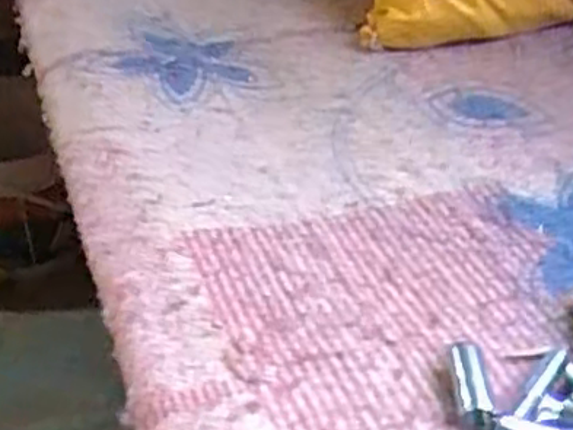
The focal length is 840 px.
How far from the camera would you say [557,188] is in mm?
419

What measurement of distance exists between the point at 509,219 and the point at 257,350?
0.150m

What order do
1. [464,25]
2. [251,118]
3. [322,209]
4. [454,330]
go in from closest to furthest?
1. [454,330]
2. [322,209]
3. [251,118]
4. [464,25]

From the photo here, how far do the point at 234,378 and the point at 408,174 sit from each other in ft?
0.553

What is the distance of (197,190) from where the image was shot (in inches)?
16.01

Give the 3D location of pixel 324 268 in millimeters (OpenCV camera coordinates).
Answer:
(16, 24, 375)

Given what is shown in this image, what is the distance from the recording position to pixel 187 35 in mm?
549

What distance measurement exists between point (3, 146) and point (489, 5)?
0.768 m

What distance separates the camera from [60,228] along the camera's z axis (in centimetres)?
97.9

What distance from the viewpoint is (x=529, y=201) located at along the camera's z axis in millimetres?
416

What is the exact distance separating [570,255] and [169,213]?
18.1 centimetres

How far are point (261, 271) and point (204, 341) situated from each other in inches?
2.15

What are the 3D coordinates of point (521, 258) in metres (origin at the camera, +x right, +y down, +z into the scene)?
(0.104, 0.020, 0.382)

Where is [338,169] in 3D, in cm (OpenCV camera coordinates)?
(2.6, -2.3, 43.6)

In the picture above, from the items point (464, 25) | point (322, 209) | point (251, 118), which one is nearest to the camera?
point (322, 209)

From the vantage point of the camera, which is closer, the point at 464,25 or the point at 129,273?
the point at 129,273

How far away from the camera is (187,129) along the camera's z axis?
452mm

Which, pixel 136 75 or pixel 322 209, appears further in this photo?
pixel 136 75

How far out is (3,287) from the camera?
108.8 cm

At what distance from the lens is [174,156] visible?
426 mm

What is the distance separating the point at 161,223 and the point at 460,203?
0.144m

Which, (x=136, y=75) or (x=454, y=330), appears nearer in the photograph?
(x=454, y=330)

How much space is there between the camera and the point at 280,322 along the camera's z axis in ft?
1.124
